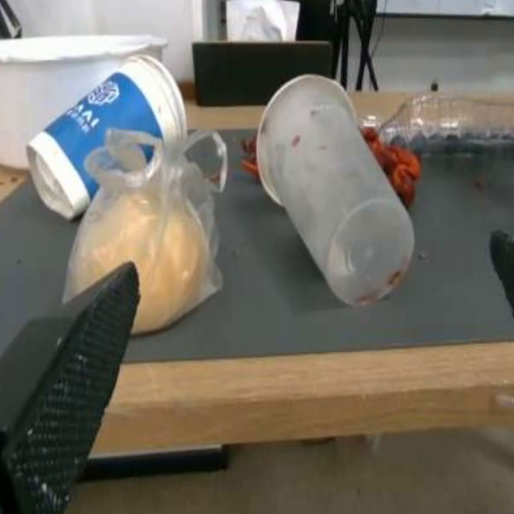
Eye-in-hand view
Operator: Check the length of the frosted cup. In centimetres, please. Leave out the unit.
Robot: 14.9
Operator: Which object lies further away from the lens, the frosted cup or the white bowl?
Robot: white bowl
